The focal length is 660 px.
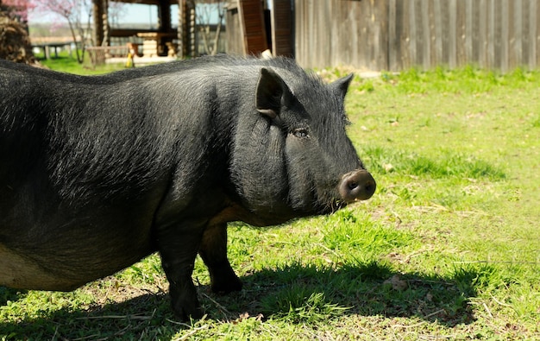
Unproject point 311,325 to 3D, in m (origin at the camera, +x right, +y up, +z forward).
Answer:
(0.24, -0.89, 3.80)

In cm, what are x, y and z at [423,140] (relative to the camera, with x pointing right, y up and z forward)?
(212, 42, 909)

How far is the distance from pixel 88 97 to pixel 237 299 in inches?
62.9

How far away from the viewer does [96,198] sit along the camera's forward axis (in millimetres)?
3475

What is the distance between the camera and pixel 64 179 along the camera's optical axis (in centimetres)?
339

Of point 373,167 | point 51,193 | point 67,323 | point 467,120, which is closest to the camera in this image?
point 51,193

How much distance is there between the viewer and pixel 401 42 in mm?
14594

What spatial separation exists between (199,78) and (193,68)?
0.64 feet

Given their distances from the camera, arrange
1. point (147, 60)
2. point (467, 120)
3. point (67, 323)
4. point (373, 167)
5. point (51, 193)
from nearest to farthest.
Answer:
1. point (51, 193)
2. point (67, 323)
3. point (373, 167)
4. point (467, 120)
5. point (147, 60)

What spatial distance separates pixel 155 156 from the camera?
354cm

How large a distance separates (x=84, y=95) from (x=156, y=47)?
26.0m

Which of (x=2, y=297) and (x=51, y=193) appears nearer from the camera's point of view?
(x=51, y=193)

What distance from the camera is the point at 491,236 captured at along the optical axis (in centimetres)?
529

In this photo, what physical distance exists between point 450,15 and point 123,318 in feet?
37.9

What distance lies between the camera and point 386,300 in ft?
13.5

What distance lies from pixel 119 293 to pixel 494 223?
10.4ft

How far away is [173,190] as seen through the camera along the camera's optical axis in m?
3.56

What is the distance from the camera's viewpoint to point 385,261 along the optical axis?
4.77 m

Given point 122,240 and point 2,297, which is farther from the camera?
point 2,297

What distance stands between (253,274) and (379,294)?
3.13 ft

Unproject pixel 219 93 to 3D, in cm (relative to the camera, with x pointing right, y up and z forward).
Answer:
(-28, 43, 369)

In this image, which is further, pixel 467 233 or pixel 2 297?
pixel 467 233

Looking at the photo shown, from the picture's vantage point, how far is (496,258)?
4.74 metres
